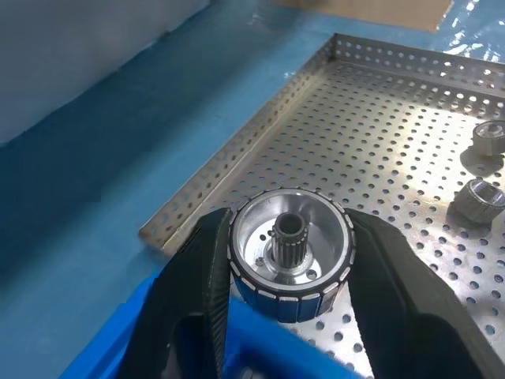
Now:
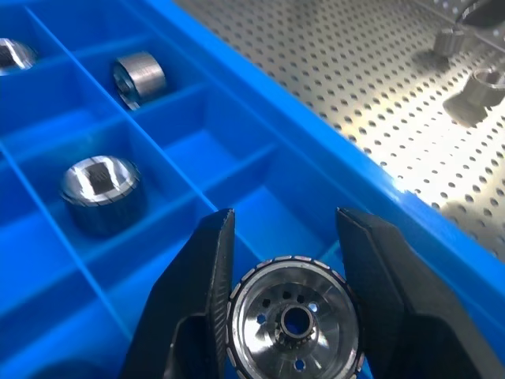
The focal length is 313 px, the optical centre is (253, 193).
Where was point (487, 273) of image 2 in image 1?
out of view
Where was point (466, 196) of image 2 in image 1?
out of view
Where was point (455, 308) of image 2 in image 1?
on the gripper
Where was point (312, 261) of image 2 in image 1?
on the gripper
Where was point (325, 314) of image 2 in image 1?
on the gripper
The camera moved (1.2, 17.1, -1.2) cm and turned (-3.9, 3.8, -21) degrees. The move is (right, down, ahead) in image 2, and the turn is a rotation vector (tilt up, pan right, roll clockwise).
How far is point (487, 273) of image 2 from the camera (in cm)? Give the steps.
Match in image 1: out of view, so can't triangulate
Depth by eye: about 11.5 cm
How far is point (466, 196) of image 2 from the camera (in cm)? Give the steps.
Match in image 1: out of view, so can't triangulate
Depth by eye: about 24.3 cm
